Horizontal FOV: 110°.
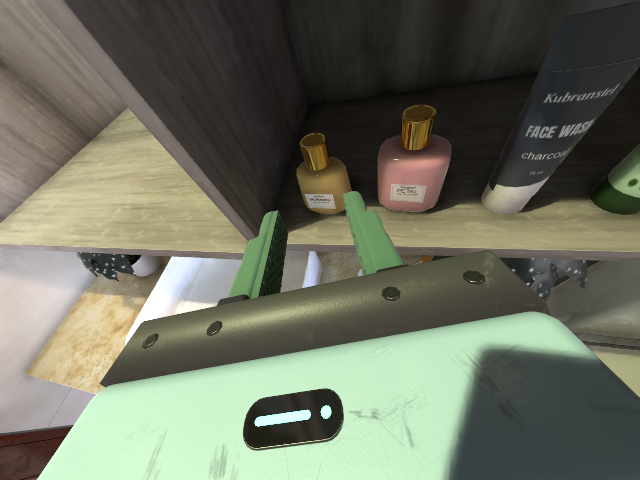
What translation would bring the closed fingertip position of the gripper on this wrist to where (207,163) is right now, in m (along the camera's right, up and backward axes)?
(-0.086, 0.044, -0.027)

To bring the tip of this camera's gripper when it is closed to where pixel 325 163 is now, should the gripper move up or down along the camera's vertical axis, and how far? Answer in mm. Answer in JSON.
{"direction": "up", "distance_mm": 55}

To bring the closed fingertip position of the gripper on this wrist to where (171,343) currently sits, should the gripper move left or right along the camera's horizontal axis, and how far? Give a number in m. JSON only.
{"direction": "left", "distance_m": 0.038}

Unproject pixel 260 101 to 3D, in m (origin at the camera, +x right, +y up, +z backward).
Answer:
(-0.067, 0.156, -0.254)

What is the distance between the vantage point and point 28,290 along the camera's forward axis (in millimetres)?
800

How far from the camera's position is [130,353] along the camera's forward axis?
65 mm

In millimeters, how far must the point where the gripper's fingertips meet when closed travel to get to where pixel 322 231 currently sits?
99

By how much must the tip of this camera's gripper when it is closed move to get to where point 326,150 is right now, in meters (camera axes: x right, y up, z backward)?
(0.010, 0.064, -0.053)

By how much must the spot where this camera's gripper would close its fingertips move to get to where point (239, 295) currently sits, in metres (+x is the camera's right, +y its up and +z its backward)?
(-0.027, -0.039, 0.065)

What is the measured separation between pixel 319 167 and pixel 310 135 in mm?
29

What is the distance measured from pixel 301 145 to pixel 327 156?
0.026 metres

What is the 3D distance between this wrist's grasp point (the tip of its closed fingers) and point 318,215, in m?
0.113

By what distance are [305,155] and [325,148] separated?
1.9 centimetres

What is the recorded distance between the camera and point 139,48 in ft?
0.420

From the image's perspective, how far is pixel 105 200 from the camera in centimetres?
38.3

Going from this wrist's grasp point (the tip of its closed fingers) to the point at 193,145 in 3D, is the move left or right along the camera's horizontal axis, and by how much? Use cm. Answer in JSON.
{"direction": "left", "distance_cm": 8.9}

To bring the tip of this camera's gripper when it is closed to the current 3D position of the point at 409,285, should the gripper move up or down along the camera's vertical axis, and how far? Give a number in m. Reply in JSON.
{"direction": "down", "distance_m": 0.029}

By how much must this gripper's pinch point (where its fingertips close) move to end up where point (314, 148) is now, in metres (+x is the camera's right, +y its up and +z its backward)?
(-0.001, 0.062, -0.044)

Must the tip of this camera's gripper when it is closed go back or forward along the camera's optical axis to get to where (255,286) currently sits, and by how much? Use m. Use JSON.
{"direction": "back", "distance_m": 0.058}

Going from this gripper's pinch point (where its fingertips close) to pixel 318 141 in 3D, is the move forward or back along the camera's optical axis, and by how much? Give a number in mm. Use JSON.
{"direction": "forward", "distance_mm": 47}
